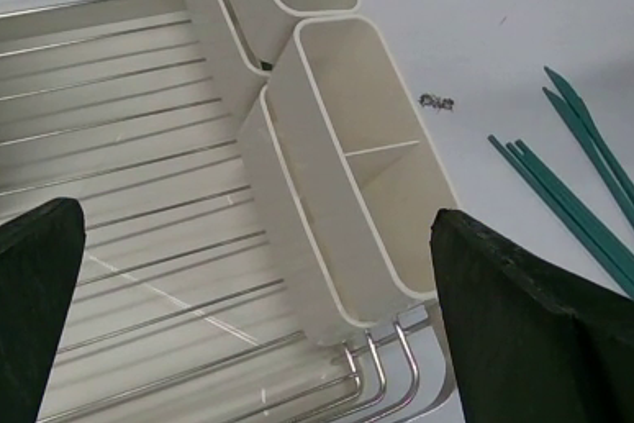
Input: Splitting the image down the middle, would the left piece hold less or more of the rack at (190, 395) than the right piece?
Output: more
Input: Does the part of the rack at (190, 395) fall inside the right half of the frame?
Output: no
